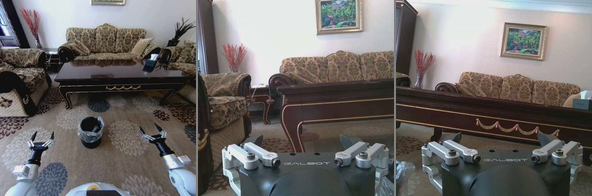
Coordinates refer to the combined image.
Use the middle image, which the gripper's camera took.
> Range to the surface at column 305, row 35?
It's roughly 2883 millimeters from the lens.
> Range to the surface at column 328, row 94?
It's roughly 870 millimeters from the lens.
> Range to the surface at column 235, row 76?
It's roughly 1511 millimeters from the lens.
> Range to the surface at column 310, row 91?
It's roughly 855 millimeters from the lens.
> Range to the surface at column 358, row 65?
It's roughly 2644 millimeters from the lens.
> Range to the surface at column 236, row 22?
It's roughly 2852 millimeters from the lens.
